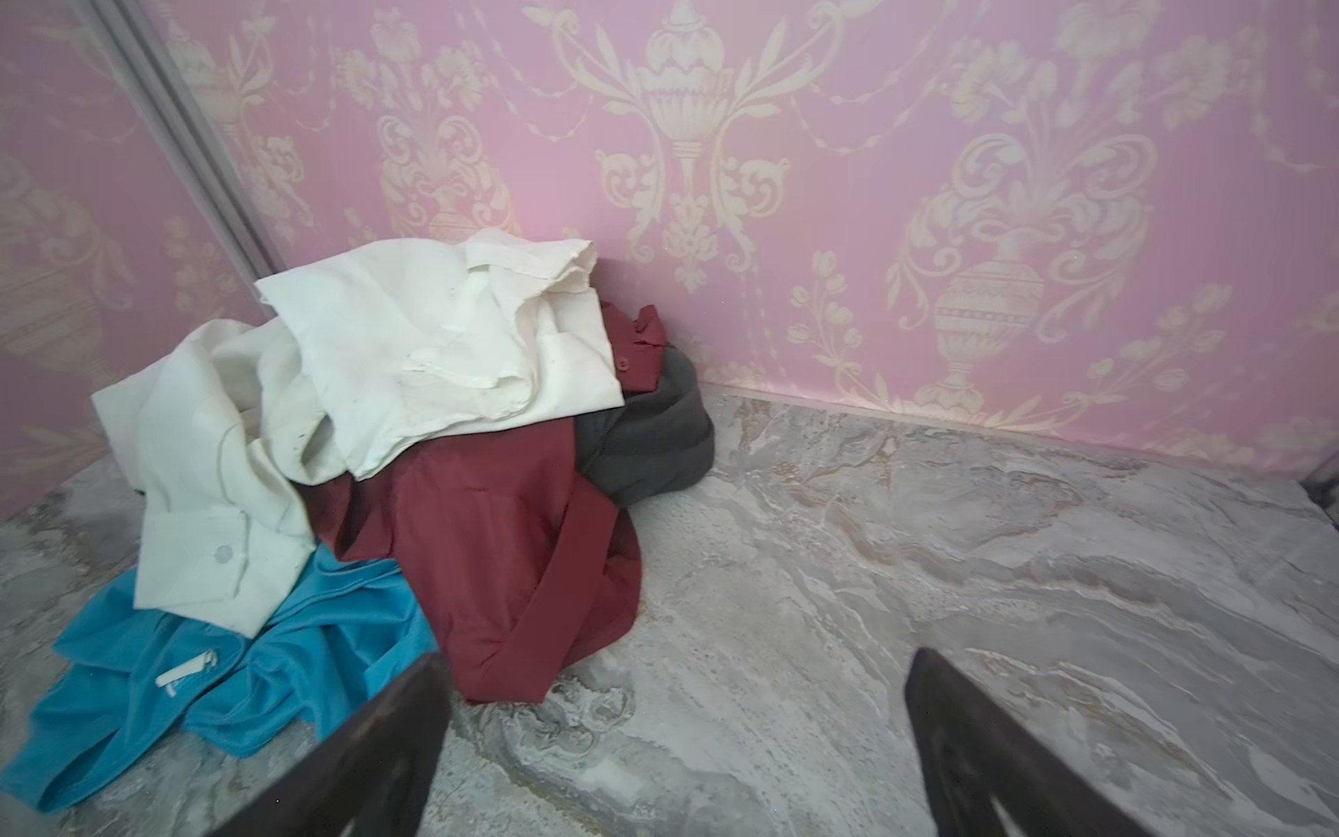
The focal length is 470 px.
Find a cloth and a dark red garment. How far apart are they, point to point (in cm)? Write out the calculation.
Cloth: pixel (448, 338), depth ≈ 36.7 cm
Dark red garment: pixel (513, 547), depth ≈ 28.2 cm
Gap in the image plane ≈ 15.1 cm
Depth gap = 36.7 - 28.2 = 8.5 cm
Total distance = √(gap in the image plane² + depth gap²) = √(15.1² + 8.5²) = 17.3 cm
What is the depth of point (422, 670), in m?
0.08
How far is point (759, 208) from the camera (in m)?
0.43
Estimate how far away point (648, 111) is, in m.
0.41
